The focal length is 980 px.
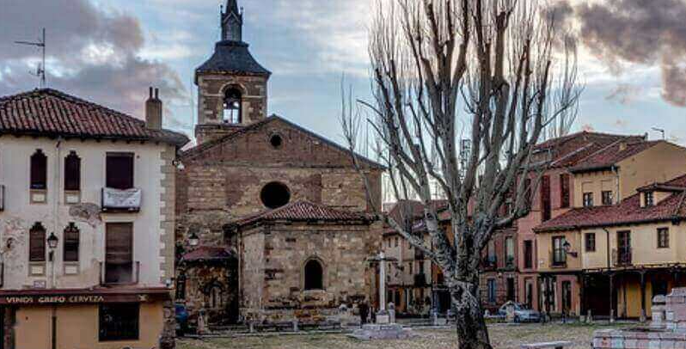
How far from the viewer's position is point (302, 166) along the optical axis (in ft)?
187

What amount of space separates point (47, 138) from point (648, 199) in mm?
30021

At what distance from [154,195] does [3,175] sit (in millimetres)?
4427

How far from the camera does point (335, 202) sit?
57210 mm

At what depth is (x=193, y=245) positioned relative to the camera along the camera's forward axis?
55.5 metres

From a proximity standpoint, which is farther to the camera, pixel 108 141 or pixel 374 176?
pixel 374 176

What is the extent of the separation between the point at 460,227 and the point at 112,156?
12404mm

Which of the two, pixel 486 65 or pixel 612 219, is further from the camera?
pixel 612 219

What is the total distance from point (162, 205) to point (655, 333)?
54.6ft

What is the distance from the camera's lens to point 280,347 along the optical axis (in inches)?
1425

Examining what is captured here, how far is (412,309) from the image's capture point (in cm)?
6854

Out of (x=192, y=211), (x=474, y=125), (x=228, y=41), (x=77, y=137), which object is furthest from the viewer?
(x=228, y=41)

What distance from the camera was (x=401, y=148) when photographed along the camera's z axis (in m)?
26.7

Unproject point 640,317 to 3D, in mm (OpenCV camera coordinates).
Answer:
(15063, 7260, 48404)

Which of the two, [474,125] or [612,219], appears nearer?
[474,125]

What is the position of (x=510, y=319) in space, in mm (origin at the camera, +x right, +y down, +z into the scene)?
(8625, 7498, 50142)

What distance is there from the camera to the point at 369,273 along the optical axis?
50.1m

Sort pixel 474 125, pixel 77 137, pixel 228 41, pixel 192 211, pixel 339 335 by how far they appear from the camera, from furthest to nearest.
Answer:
pixel 228 41 > pixel 192 211 > pixel 339 335 > pixel 77 137 > pixel 474 125

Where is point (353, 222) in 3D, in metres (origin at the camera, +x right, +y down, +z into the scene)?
(0.57, 2.40, 49.54)

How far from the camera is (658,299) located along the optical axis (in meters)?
25.2

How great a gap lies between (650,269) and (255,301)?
1958 cm

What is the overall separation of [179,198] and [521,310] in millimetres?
20244

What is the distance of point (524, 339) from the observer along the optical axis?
122ft
